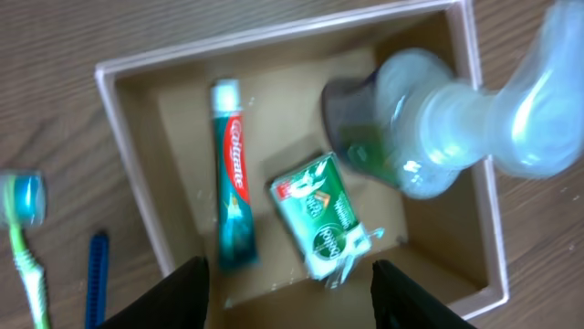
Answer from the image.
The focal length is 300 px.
**Question:** Looking from the bottom of the picture upward, is the toothpaste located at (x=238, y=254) seen later than the green soap packet located at (x=308, y=195)? Answer in JSON.
**Answer:** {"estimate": "no"}

**Question:** If objects were handed over in order from the top of the image to the bottom, which of the green soap packet located at (x=308, y=195) or the toothpaste would be handed over first? Answer in JSON.
**Answer:** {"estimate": "the green soap packet"}

